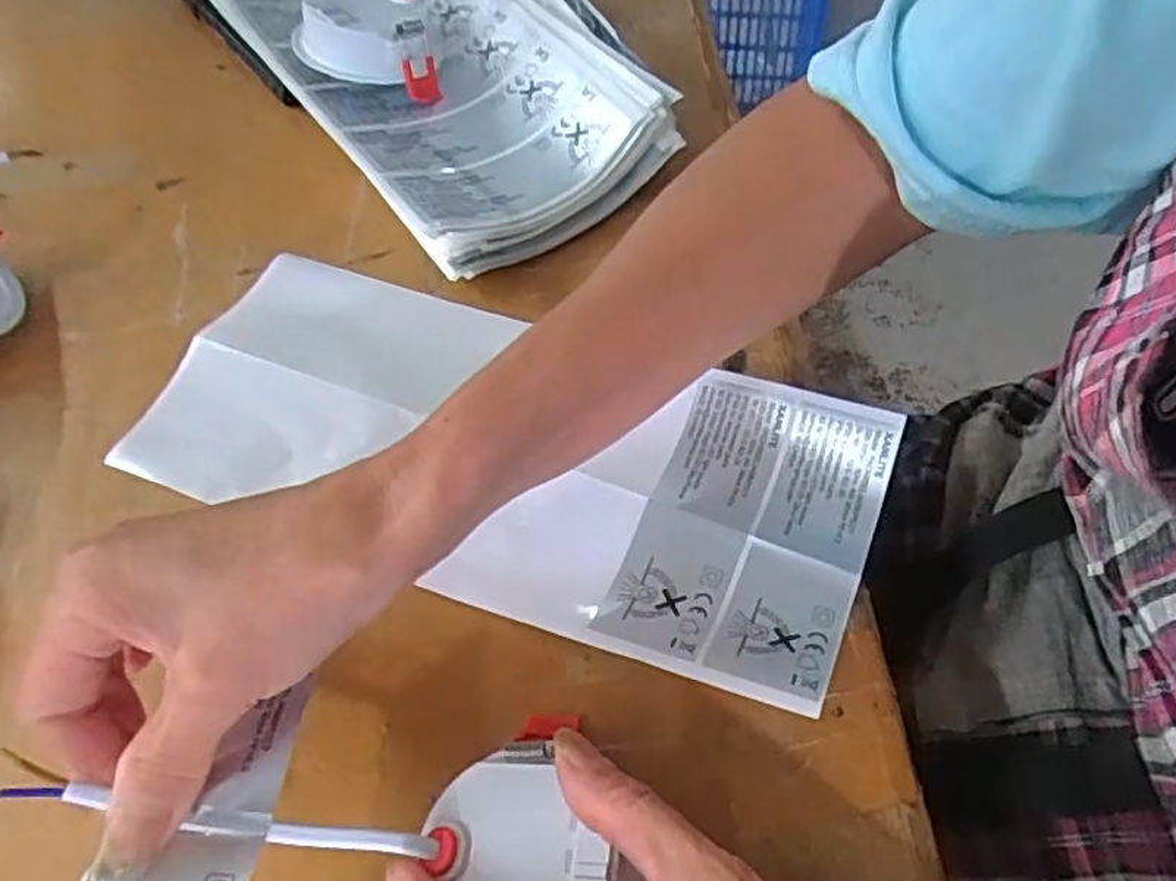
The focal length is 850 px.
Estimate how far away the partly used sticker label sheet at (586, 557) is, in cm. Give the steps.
Edges: (181, 366), (864, 568)
Real span ≈ 28.3 cm
Apparent span = √((864 - 181)² + (568 - 366)²) = 712 px
Depth = focal length × real span / apparent span = 850 × 28.3 / 712 = 33.8 cm
